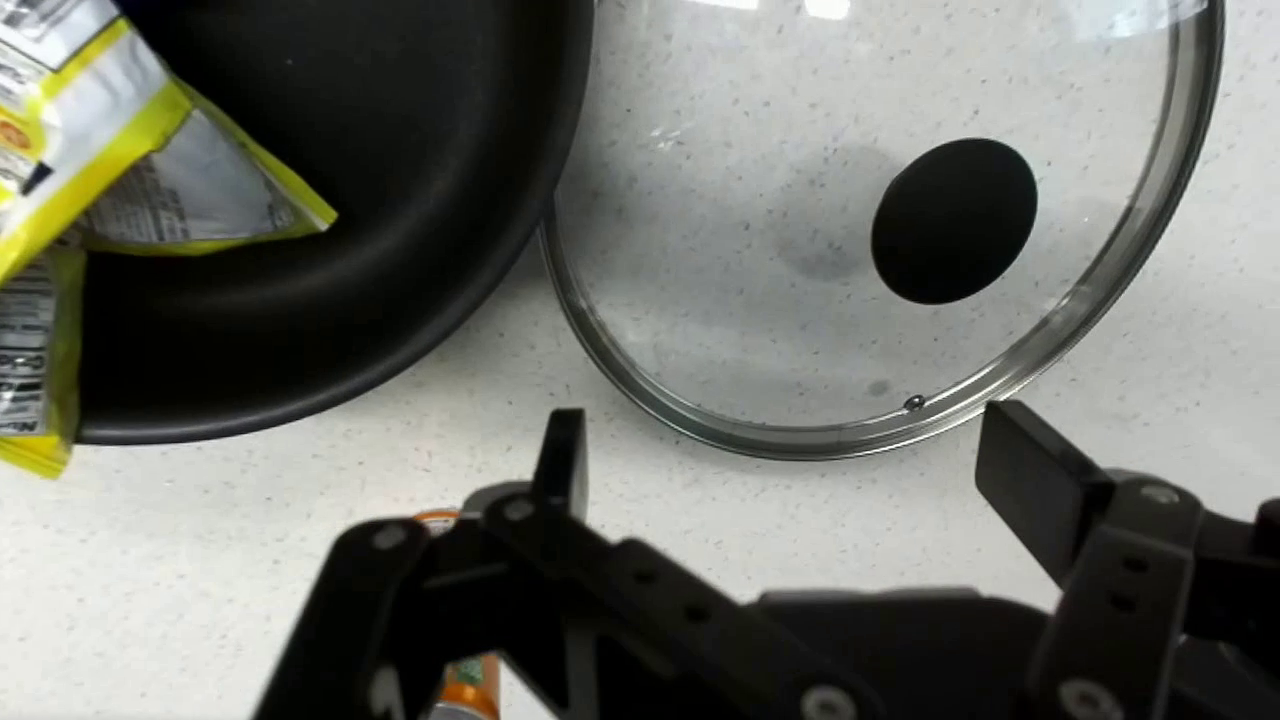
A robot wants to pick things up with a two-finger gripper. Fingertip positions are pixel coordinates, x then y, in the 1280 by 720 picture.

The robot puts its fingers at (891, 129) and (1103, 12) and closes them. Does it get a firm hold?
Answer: No

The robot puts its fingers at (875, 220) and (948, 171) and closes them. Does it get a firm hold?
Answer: No

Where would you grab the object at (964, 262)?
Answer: [[846, 286], [987, 99]]

